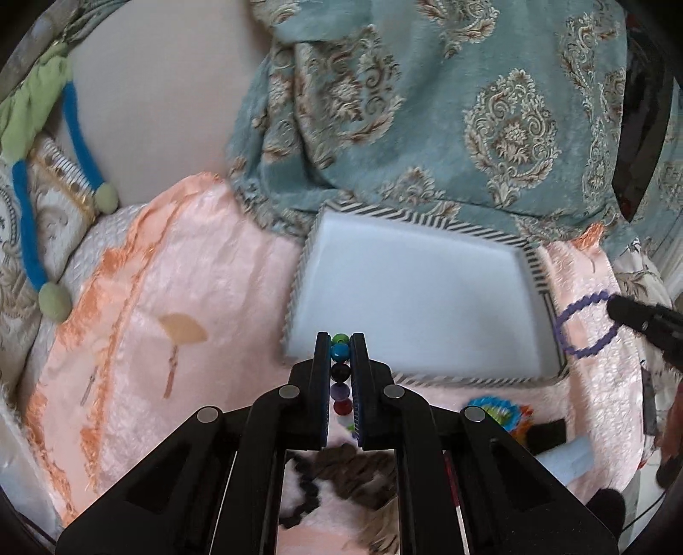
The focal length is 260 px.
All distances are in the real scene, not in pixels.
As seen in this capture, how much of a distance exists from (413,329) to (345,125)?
30.8cm

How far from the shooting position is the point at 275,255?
0.329 meters

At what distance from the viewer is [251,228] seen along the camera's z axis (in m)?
0.362

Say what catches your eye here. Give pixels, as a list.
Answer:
- blue crocheted flower (491, 411)
- multicoloured bead bracelet (340, 372)

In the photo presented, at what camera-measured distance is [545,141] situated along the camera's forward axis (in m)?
0.321

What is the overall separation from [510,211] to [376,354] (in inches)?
15.05

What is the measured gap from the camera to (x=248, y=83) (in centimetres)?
32.4

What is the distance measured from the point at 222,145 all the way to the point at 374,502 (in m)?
0.550

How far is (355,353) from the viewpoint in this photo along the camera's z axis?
0.331ft

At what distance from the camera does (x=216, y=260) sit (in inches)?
12.69

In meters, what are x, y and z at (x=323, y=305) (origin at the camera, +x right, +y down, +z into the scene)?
(-0.016, 0.028, 0.291)

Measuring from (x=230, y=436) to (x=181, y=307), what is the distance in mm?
266

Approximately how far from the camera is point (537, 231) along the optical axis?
0.377 m

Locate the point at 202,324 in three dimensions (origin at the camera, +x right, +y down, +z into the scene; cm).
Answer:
(-15.5, 5.2, 27.0)

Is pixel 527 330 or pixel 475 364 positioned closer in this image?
pixel 475 364

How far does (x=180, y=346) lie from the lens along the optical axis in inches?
9.84

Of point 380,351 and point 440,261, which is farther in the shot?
point 440,261
